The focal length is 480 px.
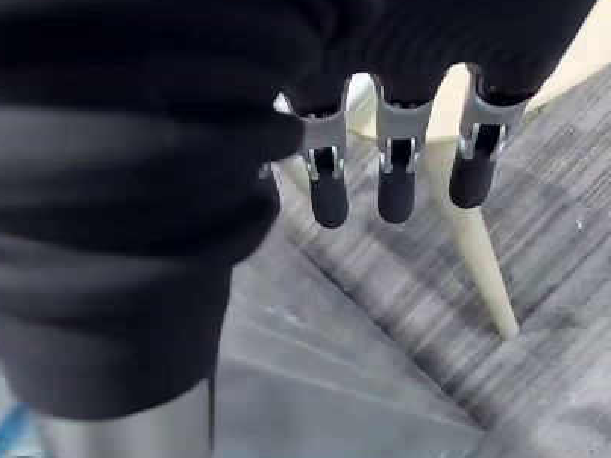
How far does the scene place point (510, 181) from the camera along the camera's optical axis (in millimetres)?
671

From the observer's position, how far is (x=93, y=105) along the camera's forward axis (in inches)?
1.89

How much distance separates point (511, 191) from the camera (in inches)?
26.04

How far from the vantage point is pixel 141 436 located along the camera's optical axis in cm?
6.3

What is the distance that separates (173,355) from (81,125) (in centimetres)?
2.9

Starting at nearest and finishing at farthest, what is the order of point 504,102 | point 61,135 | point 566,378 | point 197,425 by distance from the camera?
point 61,135 < point 197,425 < point 504,102 < point 566,378

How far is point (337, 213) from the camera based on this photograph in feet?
0.608

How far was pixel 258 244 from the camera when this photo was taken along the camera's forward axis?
2.59 inches

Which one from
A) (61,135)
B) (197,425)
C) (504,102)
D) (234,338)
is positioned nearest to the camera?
(61,135)

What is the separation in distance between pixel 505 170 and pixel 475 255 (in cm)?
35.7

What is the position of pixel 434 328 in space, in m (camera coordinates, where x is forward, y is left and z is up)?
(0.622, -0.173, -0.132)

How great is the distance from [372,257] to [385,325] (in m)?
0.115

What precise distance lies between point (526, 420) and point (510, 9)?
559 mm

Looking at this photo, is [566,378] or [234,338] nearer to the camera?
[234,338]

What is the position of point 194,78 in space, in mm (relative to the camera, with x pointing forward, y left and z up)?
(52, 11, 15)

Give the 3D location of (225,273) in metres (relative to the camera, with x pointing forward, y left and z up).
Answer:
(0.063, 0.010, -0.006)

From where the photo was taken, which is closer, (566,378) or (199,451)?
(199,451)

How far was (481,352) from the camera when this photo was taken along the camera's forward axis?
22.78 inches

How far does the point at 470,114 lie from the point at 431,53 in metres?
0.054

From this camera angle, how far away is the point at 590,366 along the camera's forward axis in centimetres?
52.0

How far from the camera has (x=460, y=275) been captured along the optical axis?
2.103 ft

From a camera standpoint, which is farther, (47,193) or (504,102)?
(504,102)
